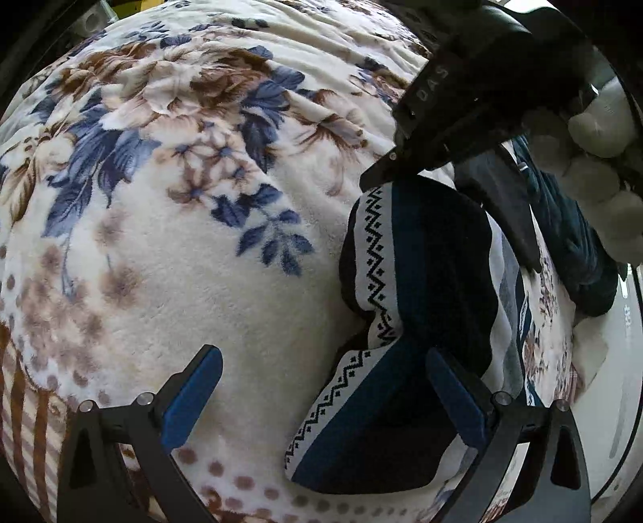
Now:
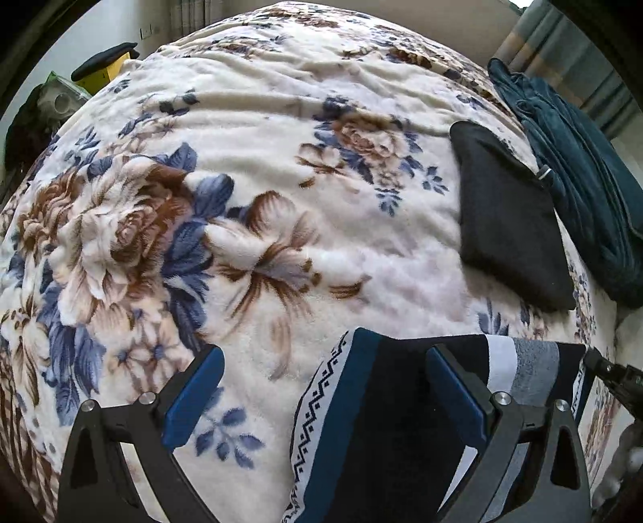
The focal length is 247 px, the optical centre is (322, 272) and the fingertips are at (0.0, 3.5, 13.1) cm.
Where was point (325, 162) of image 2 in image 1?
[366, 90]
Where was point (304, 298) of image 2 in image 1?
[354, 152]
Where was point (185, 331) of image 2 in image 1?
[253, 146]
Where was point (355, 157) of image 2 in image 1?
[385, 95]
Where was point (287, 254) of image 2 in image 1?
[345, 121]
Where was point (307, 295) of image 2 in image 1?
[356, 151]
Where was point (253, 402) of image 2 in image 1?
[309, 209]
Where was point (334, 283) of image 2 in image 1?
[376, 151]
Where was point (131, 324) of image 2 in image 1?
[200, 129]
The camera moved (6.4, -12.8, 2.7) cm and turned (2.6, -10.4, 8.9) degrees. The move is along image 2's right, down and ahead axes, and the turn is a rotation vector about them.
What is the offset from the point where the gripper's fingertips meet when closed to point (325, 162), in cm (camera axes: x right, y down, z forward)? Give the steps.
In image 1: (366, 90)
Lens distortion: too large to triangulate
Depth by eye ≈ 22.7 cm
Right of the camera ≈ 0.3 cm
Down from the camera ≈ -10.8 cm
Offset = (right, down, depth) - fingertips = (0.3, -10.8, 22.7) - (0.0, 3.5, 13.1) = (0.3, -14.3, 9.6) cm
Would the fingertips close on that exact spot? no
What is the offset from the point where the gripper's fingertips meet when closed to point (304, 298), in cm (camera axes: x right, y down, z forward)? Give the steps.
In image 1: (354, 152)
Lens distortion: too large to triangulate
Depth by eye ≈ 18.0 cm
Right of the camera = (x - centre x) · depth / focal length = (304 - 322) · 18.0 / 247 = -1.3 cm
Down from the camera = (y - centre y) · depth / focal length = (298 - 272) · 18.0 / 247 = 1.9 cm
Offset = (right, down, depth) - fingertips = (-1.3, 1.9, 18.0) - (0.0, 3.5, 13.1) = (-1.3, -1.6, 4.9) cm
Would the fingertips close on that exact spot? no
